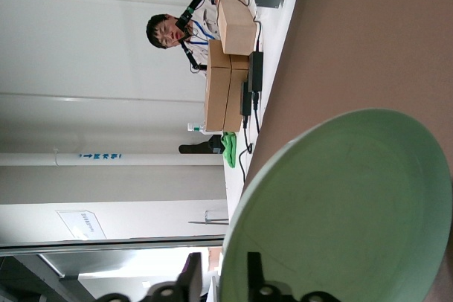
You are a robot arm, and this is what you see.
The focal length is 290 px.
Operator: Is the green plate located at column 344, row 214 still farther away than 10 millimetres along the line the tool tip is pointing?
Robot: yes
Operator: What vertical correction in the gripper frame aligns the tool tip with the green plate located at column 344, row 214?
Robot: 26 millimetres up
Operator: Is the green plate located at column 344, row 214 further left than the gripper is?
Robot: no
